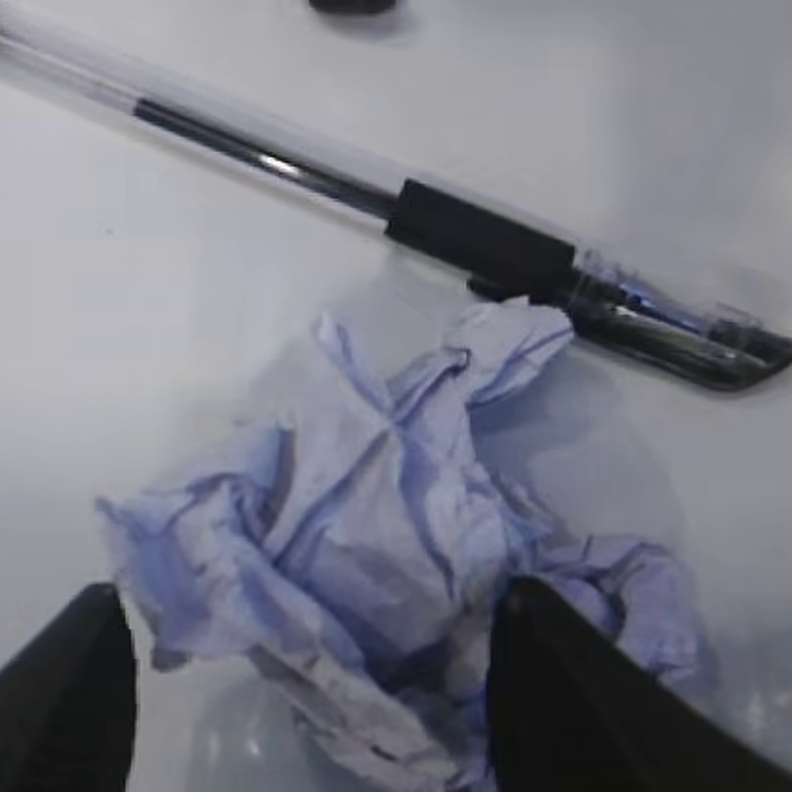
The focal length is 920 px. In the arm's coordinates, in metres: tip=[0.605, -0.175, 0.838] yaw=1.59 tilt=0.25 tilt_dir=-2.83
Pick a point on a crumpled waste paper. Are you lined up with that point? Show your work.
Crumpled waste paper: pixel (394, 564)
Spot straight below the gripper: (304, 607)
Error right in the picture ≈ 0.012 m
Error up in the picture ≈ 0.008 m
Picture right, in the arm's axes = (cos(yaw), sin(yaw)) = (cos(1.59), sin(1.59)) = (-0.019, 1.000)
Picture up, in the arm's axes = (-sin(yaw), cos(yaw)) = (-1.000, -0.019)
Move = error right × picture right + error up × picture up = 0.012 × (-0.019, 1.000) + 0.008 × (-1.000, -0.019) = (-0.008, 0.012) m
New position = tip + move = (0.605, -0.175) + (-0.008, 0.012) = (0.597, -0.163) m
Distance to move = √((-0.008)² + 0.012²) = 0.014 m
Lined up (within 0.02 m)? 0.014 < 0.02, so yes
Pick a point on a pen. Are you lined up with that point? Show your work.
Pen: pixel (347, 188)
Spot straight below the gripper: (304, 607)
Error right in the picture ≈ 0.005 m
Error up in the picture ≈ 0.057 m
Picture right, in the arm's axes = (cos(yaw), sin(yaw)) = (cos(1.59), sin(1.59)) = (-0.019, 1.000)
Picture up, in the arm's axes = (-sin(yaw), cos(yaw)) = (-1.000, -0.019)
Move = error right × picture right + error up × picture up = 0.005 × (-0.019, 1.000) + 0.057 × (-1.000, -0.019) = (-0.057, 0.004) m
New position = tip + move = (0.605, -0.175) + (-0.057, 0.004) = (0.548, -0.171) m
Distance to move = √((-0.057)² + 0.004²) = 0.057 m
Lined up (within 0.02 m)? 0.057 ≥ 0.02, so no
